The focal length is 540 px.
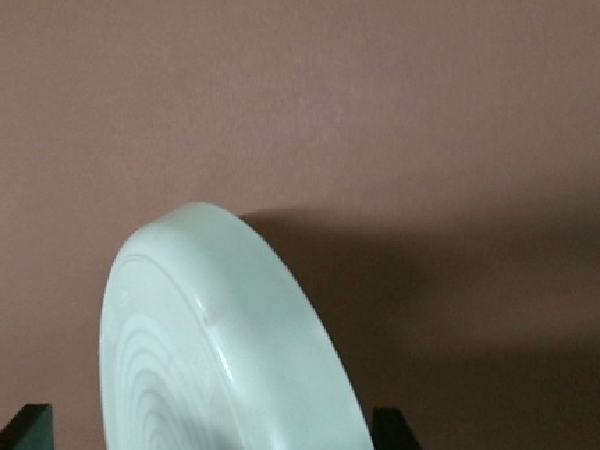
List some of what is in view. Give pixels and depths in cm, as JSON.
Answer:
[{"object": "green plate", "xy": [217, 362], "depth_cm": 13.0}]

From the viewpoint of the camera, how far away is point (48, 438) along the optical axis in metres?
0.142

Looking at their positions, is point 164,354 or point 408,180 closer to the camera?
point 164,354

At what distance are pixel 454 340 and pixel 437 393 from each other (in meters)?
0.025

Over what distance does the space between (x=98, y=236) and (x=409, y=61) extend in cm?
16.5

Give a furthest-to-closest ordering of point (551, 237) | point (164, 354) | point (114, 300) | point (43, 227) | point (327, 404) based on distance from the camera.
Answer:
point (43, 227) → point (551, 237) → point (114, 300) → point (164, 354) → point (327, 404)

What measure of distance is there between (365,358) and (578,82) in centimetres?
14.1

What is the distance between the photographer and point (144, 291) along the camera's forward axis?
0.547 ft

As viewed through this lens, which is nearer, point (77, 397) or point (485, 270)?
point (485, 270)

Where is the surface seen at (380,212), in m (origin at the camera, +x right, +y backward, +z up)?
(0.034, -0.234, 0.005)

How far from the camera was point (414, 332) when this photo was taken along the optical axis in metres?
0.239

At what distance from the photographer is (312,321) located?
13.8cm

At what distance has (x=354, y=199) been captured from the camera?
23.5 centimetres

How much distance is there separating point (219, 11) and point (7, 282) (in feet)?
0.565

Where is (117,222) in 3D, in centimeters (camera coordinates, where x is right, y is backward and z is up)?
(-8.9, -25.6, 0.1)

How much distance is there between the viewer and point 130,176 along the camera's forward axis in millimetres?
246

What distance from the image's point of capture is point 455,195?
8.98 inches

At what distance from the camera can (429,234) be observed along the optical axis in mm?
232
